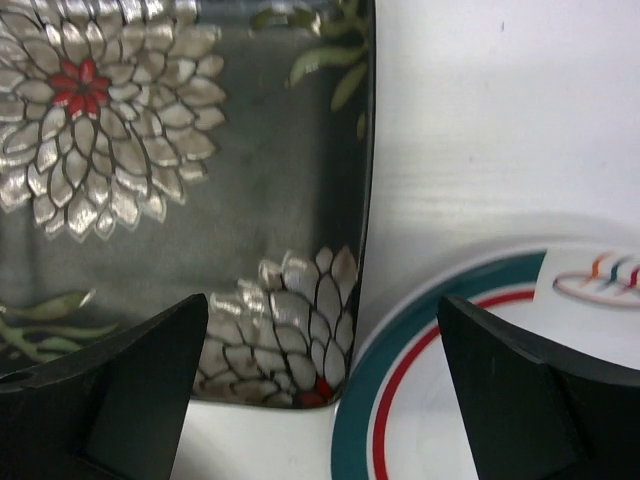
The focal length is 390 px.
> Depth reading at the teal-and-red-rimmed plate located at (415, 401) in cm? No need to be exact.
The camera is 18 centimeters from the teal-and-red-rimmed plate located at (415, 401).
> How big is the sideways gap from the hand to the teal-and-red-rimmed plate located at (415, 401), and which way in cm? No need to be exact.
About 4 centimeters to the right, I think.
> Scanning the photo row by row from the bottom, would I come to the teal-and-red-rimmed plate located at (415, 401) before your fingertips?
Yes.
